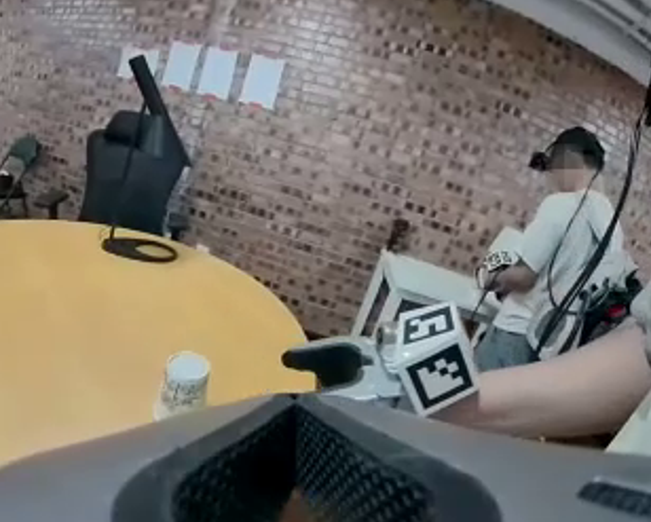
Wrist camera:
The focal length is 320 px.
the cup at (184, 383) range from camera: 13 in
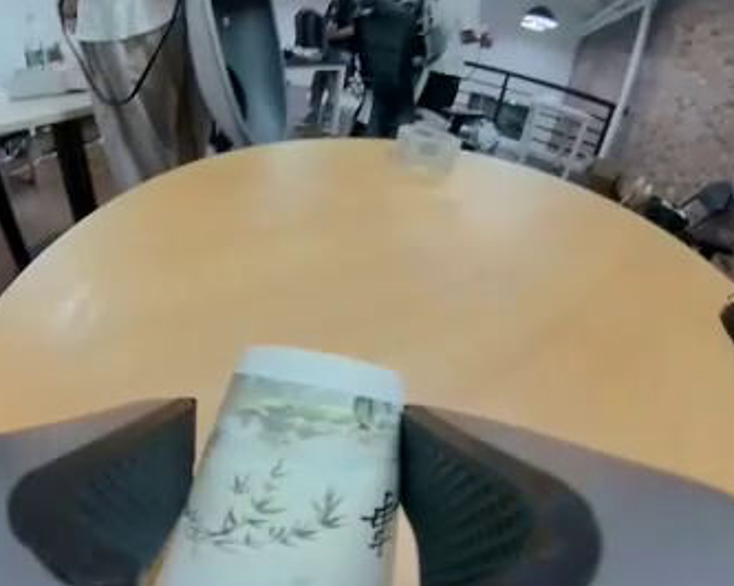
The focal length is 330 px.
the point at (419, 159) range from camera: 21 in
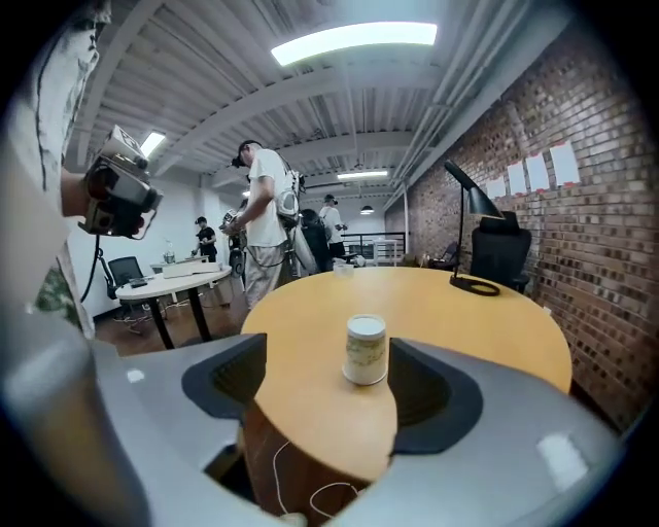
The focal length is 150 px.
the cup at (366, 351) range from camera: 7 in
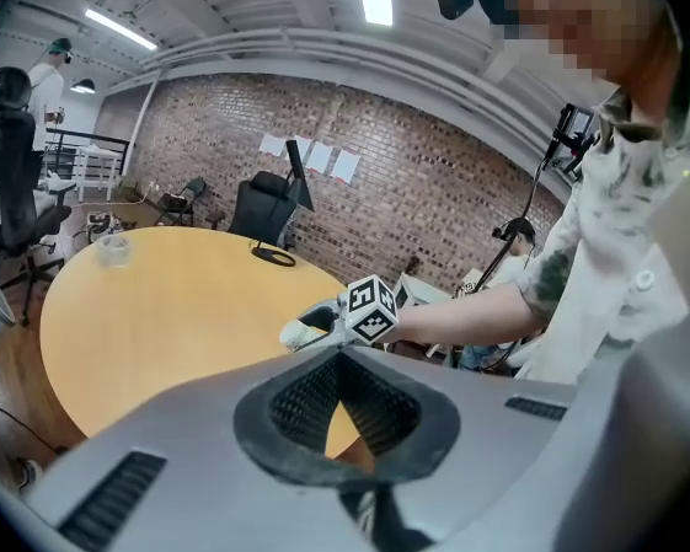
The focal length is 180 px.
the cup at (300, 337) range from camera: 13 in
